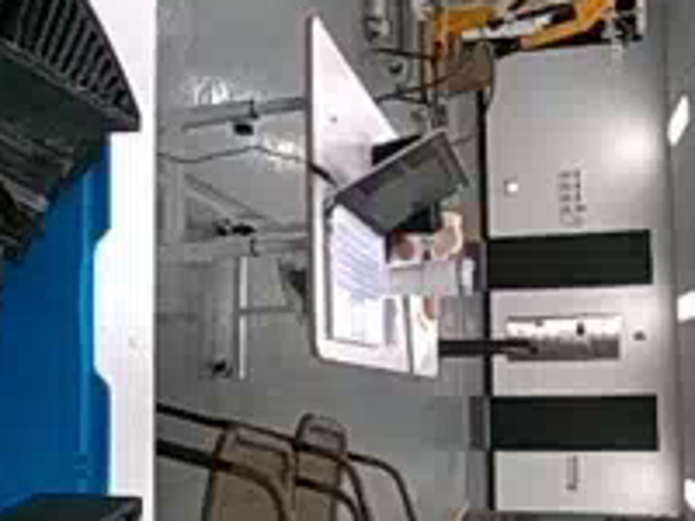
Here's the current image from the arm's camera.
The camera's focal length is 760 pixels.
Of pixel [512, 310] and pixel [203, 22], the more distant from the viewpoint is pixel [512, 310].
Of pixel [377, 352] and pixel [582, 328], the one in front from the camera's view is pixel [377, 352].
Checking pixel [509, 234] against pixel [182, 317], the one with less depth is pixel [182, 317].
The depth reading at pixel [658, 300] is 847 cm.
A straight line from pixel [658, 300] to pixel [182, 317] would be 742 cm long.
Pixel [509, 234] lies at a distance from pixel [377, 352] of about 736 cm.
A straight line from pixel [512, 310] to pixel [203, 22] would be 676 cm long.
